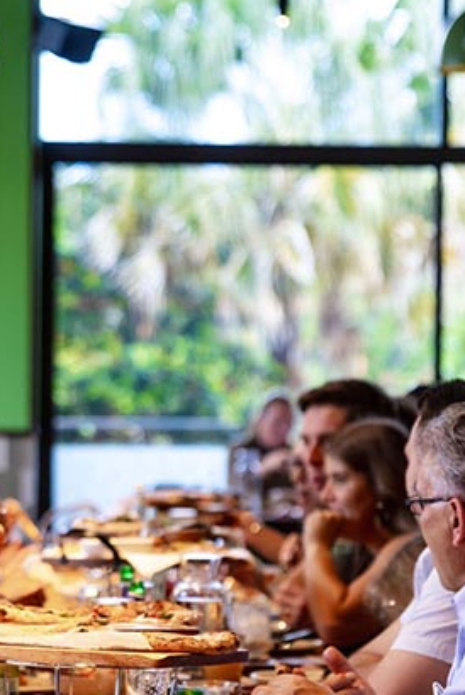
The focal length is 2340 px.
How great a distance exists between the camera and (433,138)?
1197cm

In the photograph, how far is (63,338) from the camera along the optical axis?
12.1 m

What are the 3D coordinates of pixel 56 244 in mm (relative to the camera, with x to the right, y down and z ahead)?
(-906, -530, 12025)

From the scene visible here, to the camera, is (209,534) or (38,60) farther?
(38,60)

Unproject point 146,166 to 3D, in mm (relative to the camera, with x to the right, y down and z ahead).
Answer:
(-441, -929, 12003)

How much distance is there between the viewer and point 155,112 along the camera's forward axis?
11989mm

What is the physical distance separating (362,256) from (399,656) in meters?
7.79

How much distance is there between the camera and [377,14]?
12053 mm

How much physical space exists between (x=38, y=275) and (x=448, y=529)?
27.1 feet

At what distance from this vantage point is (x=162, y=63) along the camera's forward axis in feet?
39.3

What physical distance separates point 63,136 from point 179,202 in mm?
695

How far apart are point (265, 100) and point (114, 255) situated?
3.65ft

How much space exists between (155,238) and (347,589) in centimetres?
613

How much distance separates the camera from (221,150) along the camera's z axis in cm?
1194

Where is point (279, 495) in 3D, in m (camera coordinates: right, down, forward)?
(0.20, 0.64, 10.12)

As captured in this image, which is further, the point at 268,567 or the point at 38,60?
the point at 38,60

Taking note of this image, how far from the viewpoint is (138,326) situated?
12.2m

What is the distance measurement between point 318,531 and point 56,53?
5.41 m

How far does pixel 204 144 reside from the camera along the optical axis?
12.0 meters

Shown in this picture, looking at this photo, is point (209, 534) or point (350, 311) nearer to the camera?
point (209, 534)

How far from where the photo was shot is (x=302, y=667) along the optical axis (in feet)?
17.6
